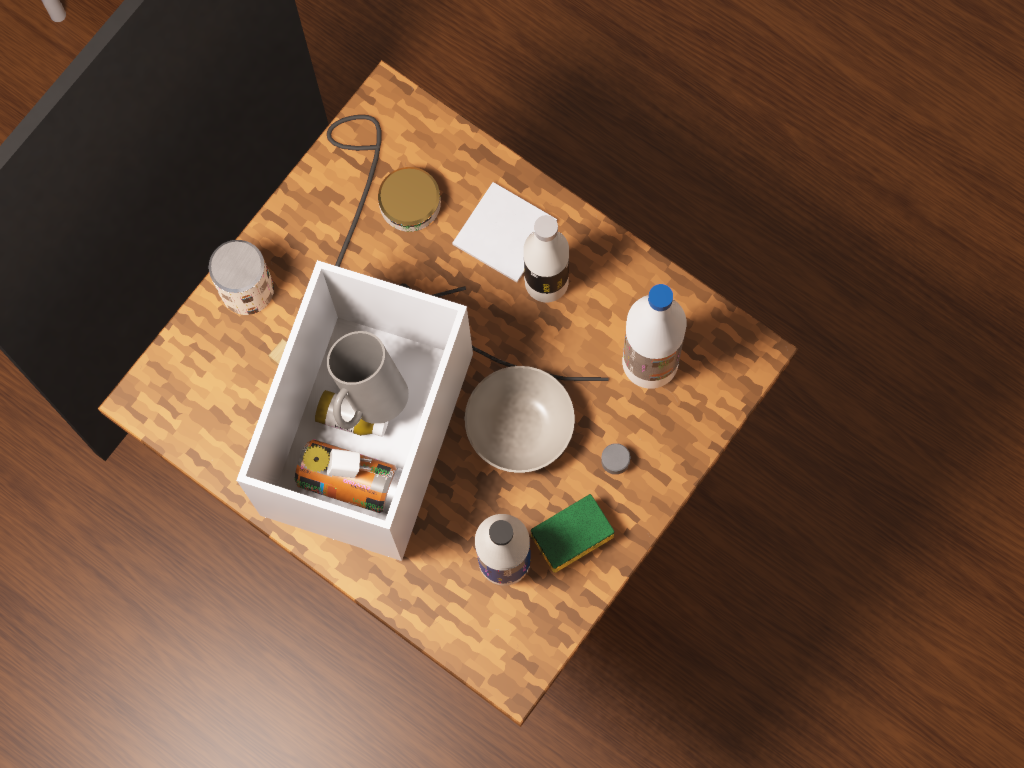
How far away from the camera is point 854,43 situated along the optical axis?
12.551 ft

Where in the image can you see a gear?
(320, 455)

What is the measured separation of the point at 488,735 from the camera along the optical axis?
352.5 cm

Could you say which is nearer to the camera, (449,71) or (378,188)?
(378,188)

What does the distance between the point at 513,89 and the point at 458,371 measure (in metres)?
1.104

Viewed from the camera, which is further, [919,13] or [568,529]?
[919,13]

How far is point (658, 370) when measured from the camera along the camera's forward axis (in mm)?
2826

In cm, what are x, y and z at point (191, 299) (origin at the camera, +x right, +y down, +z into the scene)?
(-44.0, -11.6, 295.9)

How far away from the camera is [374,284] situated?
2729 mm

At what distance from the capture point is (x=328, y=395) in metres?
2.875

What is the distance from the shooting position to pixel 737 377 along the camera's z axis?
291.6 centimetres

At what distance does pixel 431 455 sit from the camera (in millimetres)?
2828

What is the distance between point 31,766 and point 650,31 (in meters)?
1.654

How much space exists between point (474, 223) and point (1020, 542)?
1.194 metres

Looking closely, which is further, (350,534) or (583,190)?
(583,190)

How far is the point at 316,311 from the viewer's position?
2.790 m

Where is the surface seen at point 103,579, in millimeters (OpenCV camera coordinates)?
(-683, 327, 3604)

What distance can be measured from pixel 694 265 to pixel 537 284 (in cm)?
89.6
